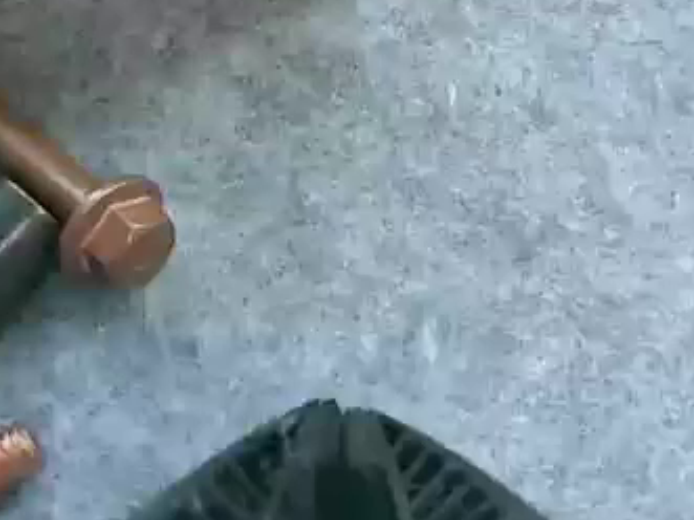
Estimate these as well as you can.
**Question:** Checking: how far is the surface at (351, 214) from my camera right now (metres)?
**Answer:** Looks like 0.170 m.

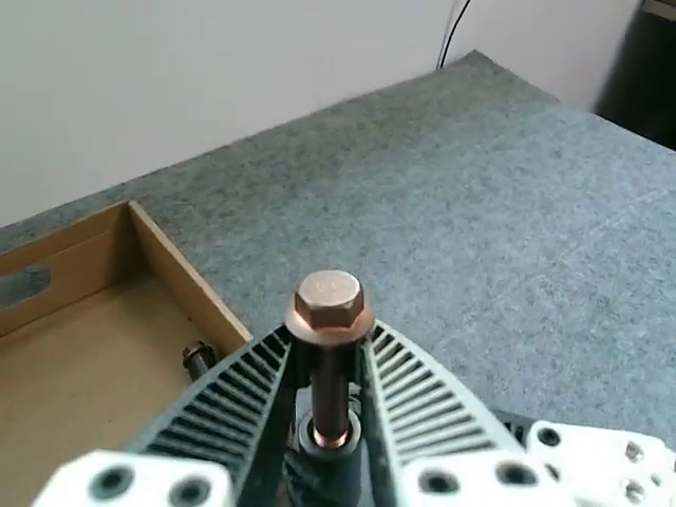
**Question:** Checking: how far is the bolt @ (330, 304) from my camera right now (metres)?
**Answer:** Looks like 0.108 m.

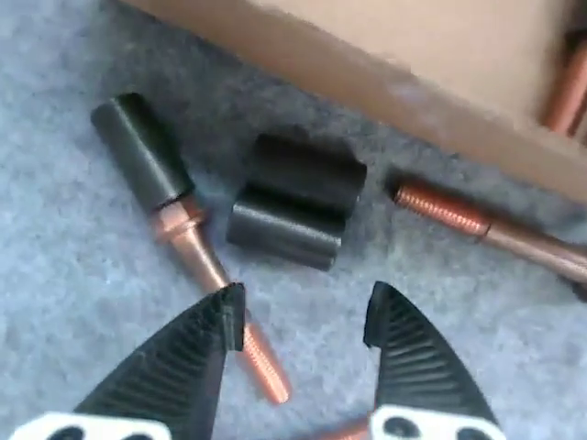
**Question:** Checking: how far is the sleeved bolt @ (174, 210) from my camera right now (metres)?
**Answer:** Looks like 0.135 m.

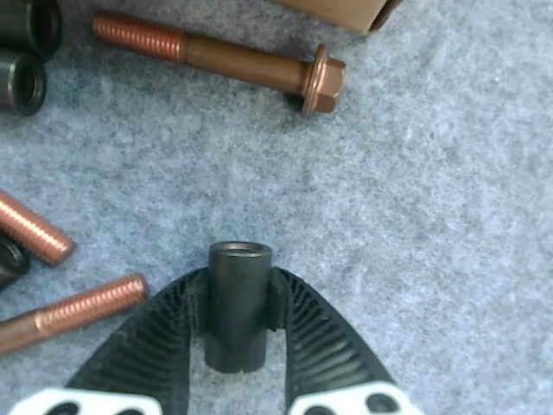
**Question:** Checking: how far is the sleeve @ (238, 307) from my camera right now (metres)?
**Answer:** Looks like 0.113 m.

